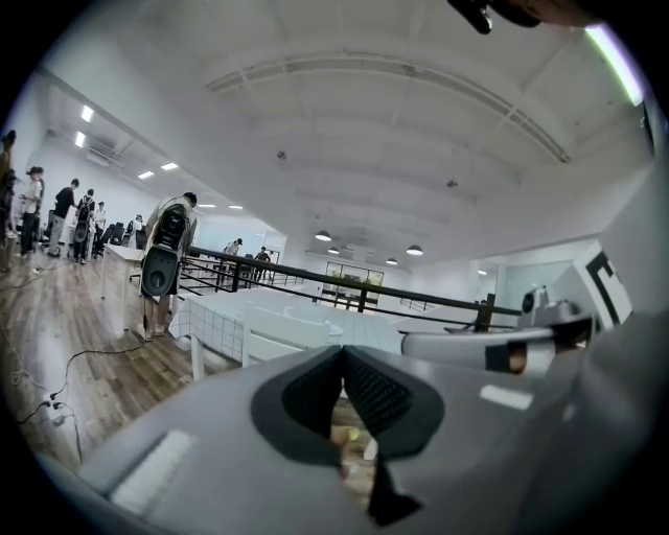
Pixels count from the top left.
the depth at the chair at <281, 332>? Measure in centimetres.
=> 57.6cm
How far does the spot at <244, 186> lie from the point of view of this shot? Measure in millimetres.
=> 2661mm
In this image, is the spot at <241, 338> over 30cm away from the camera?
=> yes
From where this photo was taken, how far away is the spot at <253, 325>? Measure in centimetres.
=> 58.7cm
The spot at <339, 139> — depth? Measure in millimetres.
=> 2447mm
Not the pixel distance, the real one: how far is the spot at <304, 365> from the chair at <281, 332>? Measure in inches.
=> 22.8in
